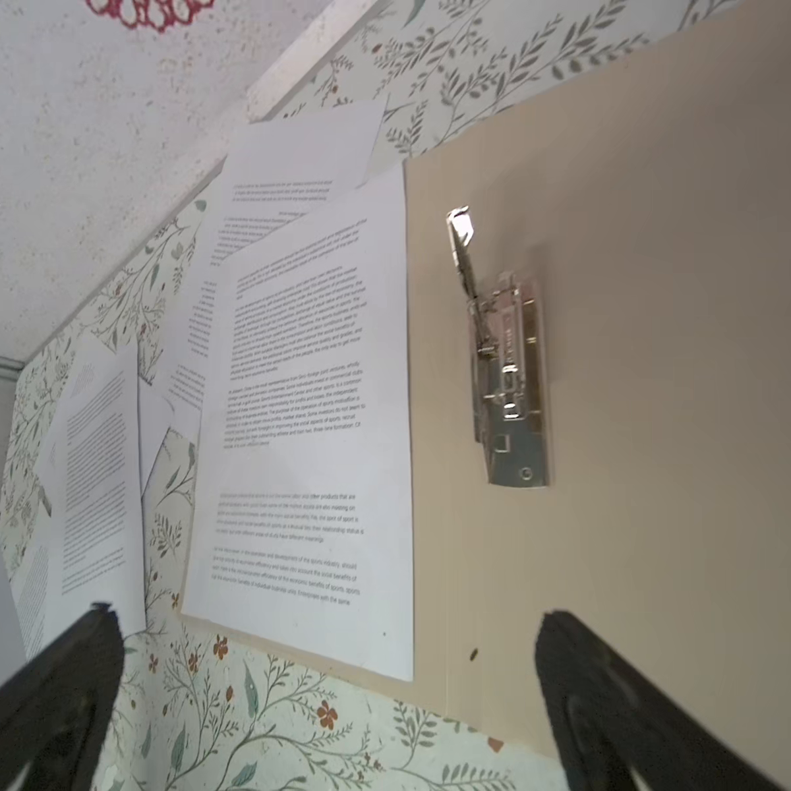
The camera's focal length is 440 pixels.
Input: To reach where the bare tan folder sits, must the paper near (302, 558) move closer to the camera or farther from the camera?
Output: closer
Input: Determine if the paper near (302, 558) sits right or left of the bare tan folder in the picture.
Output: left
Input: Assuming the bare tan folder stays put, should the paper near (302, 558) be carried down or up in the picture to reach it?
Output: up
